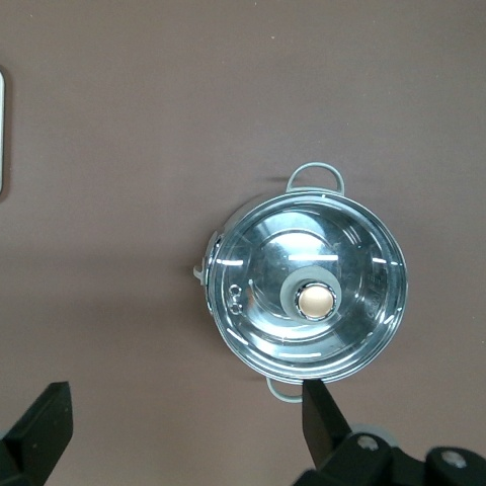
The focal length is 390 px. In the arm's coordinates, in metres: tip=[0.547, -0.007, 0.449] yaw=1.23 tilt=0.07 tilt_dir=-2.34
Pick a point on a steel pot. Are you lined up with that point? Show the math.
Steel pot: pixel (302, 273)
Where the gripper would land: (219, 270)
Error right in the picture ≈ 0.095 m
Error up in the picture ≈ 0.002 m
Picture right, in the arm's axes = (cos(yaw), sin(yaw)) = (cos(1.23), sin(1.23)) = (0.334, 0.942)
Picture up, in the arm's axes = (-sin(yaw), cos(yaw)) = (-0.942, 0.334)
Move = error right × picture right + error up × picture up = 0.095 × (0.334, 0.942) + 0.002 × (-0.942, 0.334) = (0.030, 0.090) m
Goal = tip + move = (0.547, -0.007) + (0.030, 0.090) = (0.577, 0.083) m
Distance to move = √(0.030² + 0.090²) = 0.095 m
Lined up (within 0.02 m)? 0.095 ≥ 0.02, so no
